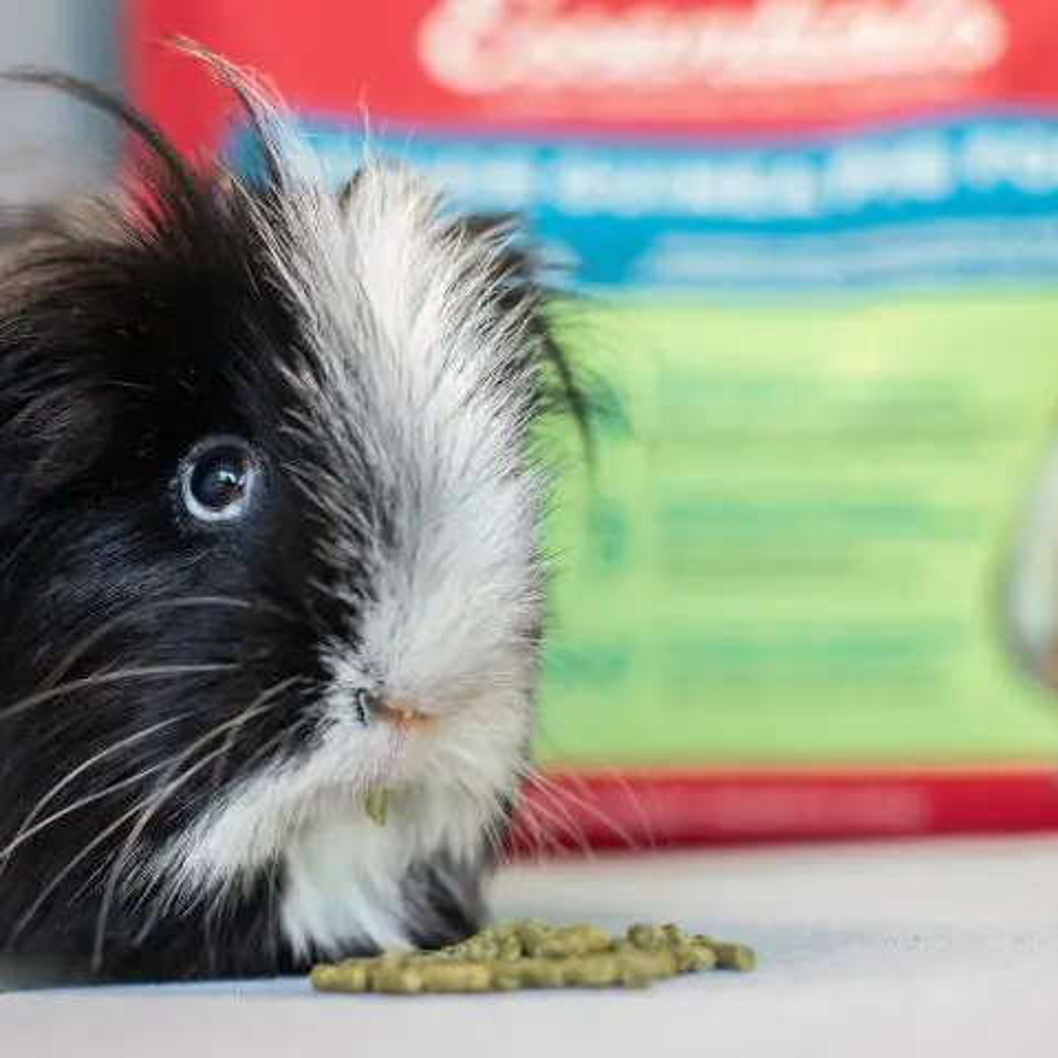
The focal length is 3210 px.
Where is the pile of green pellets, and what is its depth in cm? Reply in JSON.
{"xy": [536, 959], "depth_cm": 53.9}
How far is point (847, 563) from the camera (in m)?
0.765
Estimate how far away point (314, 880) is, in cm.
56.2
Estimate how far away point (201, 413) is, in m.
0.543
